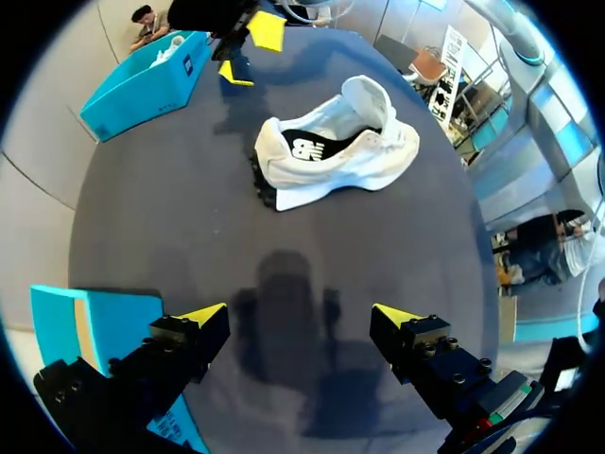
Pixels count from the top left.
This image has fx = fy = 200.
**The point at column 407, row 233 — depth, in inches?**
I'd estimate 11.3 in.

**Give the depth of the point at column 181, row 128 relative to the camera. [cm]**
Around 32.0 cm.

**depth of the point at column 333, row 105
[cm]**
It's about 21.9 cm away.

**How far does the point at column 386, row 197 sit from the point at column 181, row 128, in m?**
That's roughly 0.416 m.

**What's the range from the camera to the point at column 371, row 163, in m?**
Approximately 0.243 m.

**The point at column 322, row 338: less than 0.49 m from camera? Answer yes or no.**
Yes.

